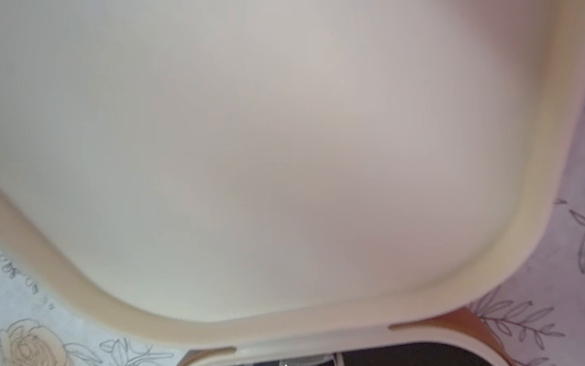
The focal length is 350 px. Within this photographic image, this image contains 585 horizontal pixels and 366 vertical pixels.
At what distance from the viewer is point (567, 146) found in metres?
0.090

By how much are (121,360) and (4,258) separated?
0.163 feet

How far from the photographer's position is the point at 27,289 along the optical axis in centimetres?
12.5

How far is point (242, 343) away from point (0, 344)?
99 millimetres

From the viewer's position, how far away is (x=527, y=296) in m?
0.096

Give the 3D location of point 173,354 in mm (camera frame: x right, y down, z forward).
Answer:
(-41, 55, 120)

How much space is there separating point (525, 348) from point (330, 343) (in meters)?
0.062

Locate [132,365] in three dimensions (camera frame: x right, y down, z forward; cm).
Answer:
(-5.6, 6.0, 12.3)

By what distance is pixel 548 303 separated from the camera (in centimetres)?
9.6

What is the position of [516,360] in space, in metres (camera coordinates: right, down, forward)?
(0.069, 0.051, 0.099)

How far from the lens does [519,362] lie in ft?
0.325

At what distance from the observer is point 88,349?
0.410 feet

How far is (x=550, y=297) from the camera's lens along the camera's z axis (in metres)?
0.095

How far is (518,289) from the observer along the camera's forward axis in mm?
96

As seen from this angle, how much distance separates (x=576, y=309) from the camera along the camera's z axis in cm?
9.4
